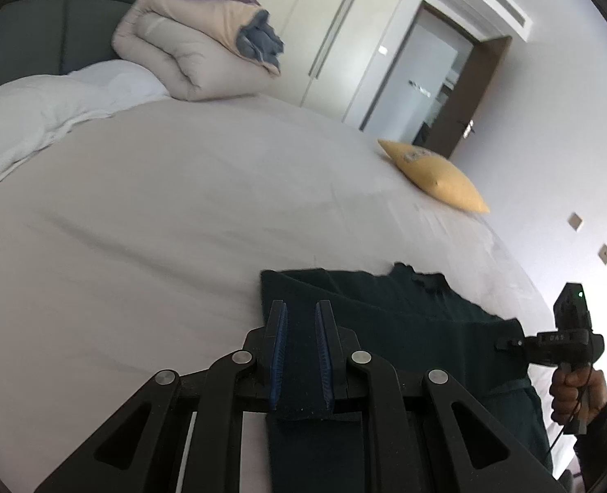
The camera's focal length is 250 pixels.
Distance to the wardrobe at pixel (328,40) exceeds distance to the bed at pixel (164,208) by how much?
1.357 metres
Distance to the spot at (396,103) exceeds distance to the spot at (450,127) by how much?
0.413 metres
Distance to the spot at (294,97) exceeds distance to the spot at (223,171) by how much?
1.561 metres
